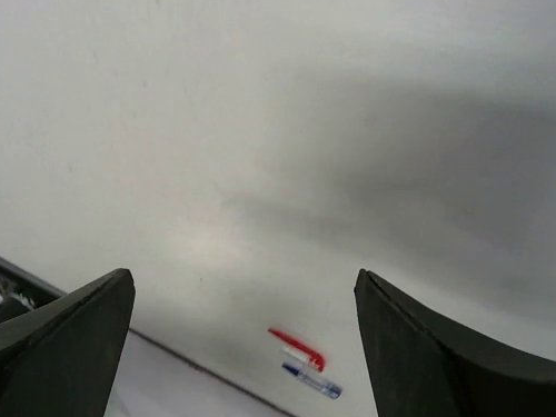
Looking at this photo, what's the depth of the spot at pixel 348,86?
205 millimetres

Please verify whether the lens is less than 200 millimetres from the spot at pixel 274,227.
No

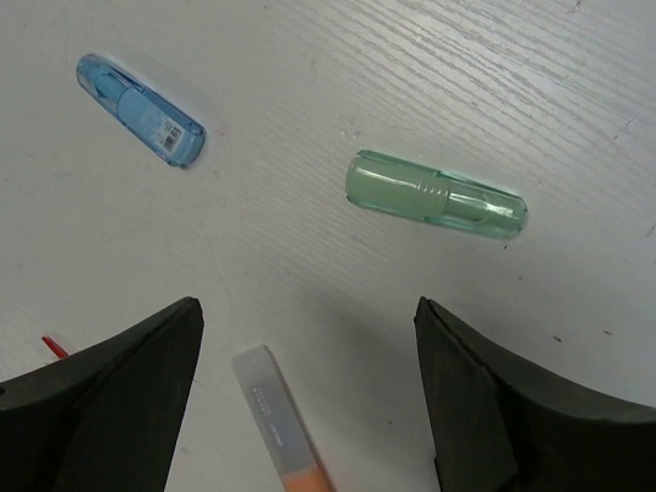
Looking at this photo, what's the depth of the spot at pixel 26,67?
292 millimetres

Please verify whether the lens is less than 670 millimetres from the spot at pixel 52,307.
Yes

